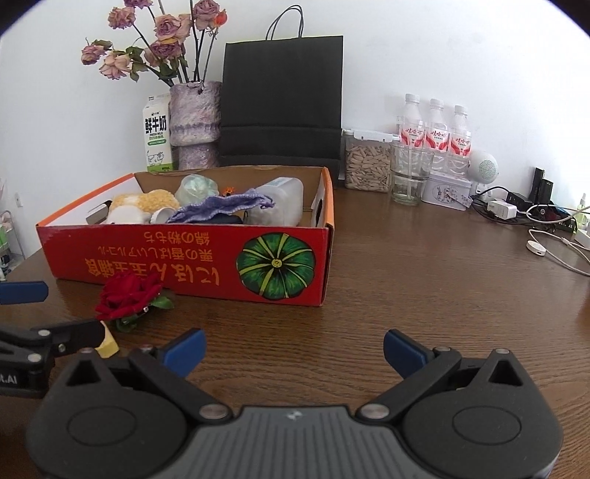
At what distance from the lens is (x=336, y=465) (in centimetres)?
4.0

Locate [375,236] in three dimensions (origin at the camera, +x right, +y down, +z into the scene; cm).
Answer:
(10.4, -3.9, 35.0)

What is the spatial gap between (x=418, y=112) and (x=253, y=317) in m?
0.561

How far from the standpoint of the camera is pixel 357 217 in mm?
410

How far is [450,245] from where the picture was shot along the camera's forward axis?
337 mm

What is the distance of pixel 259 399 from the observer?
0.487 feet

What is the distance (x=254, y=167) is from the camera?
0.384 meters

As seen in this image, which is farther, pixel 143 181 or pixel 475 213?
pixel 475 213

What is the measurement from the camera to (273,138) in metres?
0.516

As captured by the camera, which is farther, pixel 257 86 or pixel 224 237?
pixel 257 86

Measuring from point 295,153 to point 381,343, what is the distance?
0.444 m

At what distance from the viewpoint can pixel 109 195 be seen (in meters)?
0.335

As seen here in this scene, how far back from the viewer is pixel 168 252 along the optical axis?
0.204 metres

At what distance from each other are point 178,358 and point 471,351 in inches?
7.93

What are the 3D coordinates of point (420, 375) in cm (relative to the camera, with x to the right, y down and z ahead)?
(3.7, 3.2, 7.1)

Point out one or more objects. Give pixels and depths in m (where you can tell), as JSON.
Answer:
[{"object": "seed jar", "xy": [367, 162], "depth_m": 0.511}, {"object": "glass", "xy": [409, 177]}, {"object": "small pale yellow block", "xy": [108, 345]}, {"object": "red cardboard box", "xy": [184, 258], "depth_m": 0.206}, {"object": "tin", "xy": [446, 190], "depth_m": 0.477}]

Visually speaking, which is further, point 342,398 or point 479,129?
point 479,129

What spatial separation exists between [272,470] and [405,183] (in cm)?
51.6
